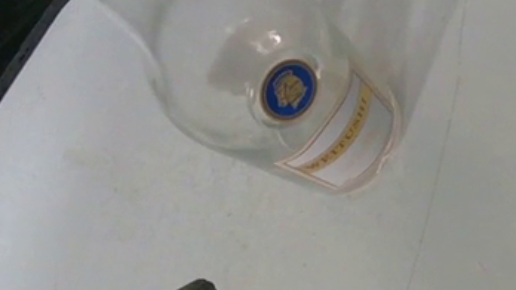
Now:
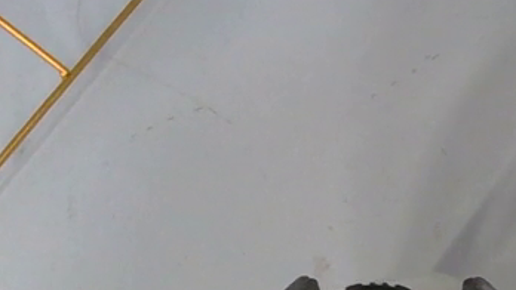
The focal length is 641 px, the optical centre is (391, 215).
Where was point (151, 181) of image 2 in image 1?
[90, 47]
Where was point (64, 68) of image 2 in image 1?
out of view
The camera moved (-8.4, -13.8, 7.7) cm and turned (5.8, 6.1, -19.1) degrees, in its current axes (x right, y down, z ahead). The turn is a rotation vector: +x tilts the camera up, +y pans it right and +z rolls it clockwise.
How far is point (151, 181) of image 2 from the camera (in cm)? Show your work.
Same point in image 1: (90, 47)
Lens distortion: small
Without the rotation = (90, 47) rotated by (-5.8, -6.1, 19.1) degrees = (78, 5)
Parallax in y = 5 - 181 = -176 px
Pixels from centre = 5 - 215 = -210 px
Depth = (focal length · move down - pixels from centre · move ahead) / parallax = (641 · (-13.8) - (-210) · 7.7) / (-176) = (-8845.8 - (-1617)) / (-176) = -7228.8 / (-176) = 41.1 cm
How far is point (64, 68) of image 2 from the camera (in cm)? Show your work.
Same point in image 1: out of view, so can't triangulate
Depth by eye ≈ 43.0 cm
